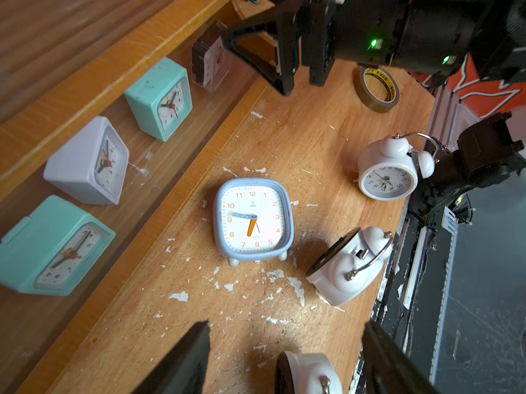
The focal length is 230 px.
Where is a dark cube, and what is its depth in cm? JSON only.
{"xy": [212, 67], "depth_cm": 29.5}
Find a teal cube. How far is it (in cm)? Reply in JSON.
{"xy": [52, 247], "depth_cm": 16.1}
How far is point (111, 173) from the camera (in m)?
0.217
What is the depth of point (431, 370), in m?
0.331
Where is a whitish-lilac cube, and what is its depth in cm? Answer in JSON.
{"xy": [90, 161], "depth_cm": 18.4}
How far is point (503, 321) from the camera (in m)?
0.416
